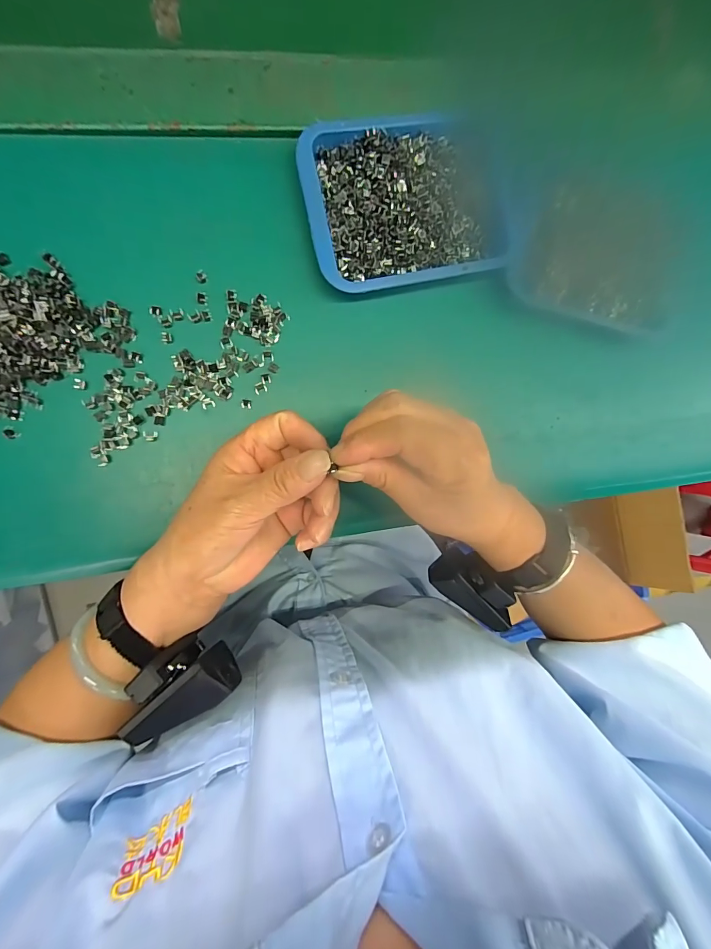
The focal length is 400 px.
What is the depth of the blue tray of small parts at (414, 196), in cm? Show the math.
Edges: (305, 208), (502, 209)
Actual size: about 14.8 cm
Apparent size = sqrt((502 - 305)^2 + (209 - 208)^2) = 197 px
Distance from the camera = focal length * actual size / apparent size = 400 * 14.8 / 197 = 30.1 cm
